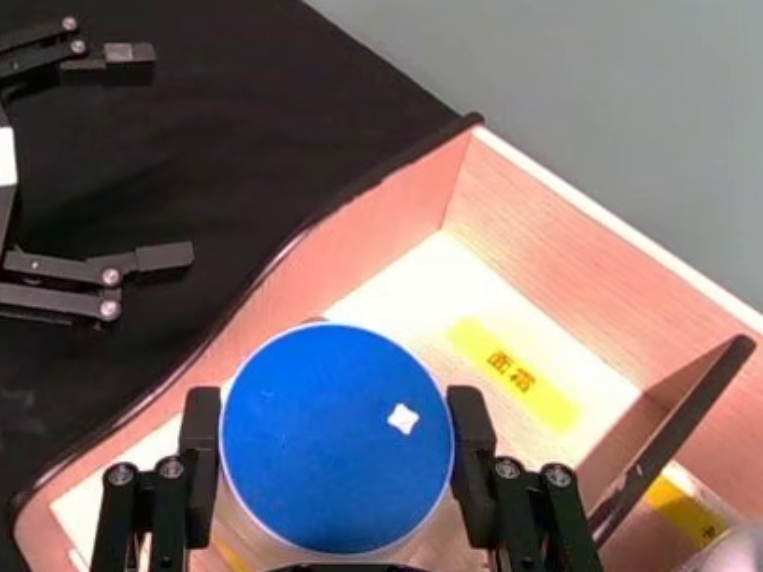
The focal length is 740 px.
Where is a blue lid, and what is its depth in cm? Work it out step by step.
Pixel: (331, 464)
Opposite edges: (221, 439), (451, 439)
Span in pixels = 451 - 221 = 230 px
Actual span ≈ 4.8 cm
Depth = focal length * actual span / span in pixels = 740 * 4.8 / 230 = 15.4 cm
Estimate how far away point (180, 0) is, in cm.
56.1
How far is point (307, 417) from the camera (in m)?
0.15
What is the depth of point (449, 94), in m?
0.50
